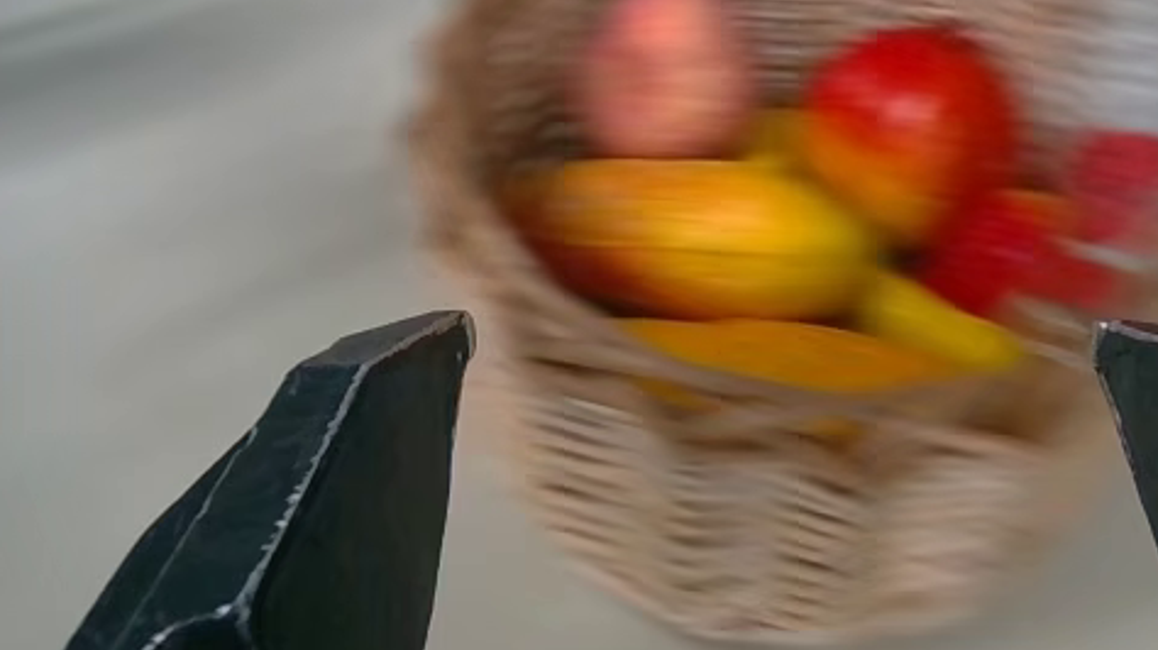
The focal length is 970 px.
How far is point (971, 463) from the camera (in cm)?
16.9
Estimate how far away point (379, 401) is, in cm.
7.5
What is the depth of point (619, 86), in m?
0.270
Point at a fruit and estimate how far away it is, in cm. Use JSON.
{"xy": [907, 130], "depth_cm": 27.5}
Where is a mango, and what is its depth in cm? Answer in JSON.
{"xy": [690, 240], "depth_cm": 23.7}
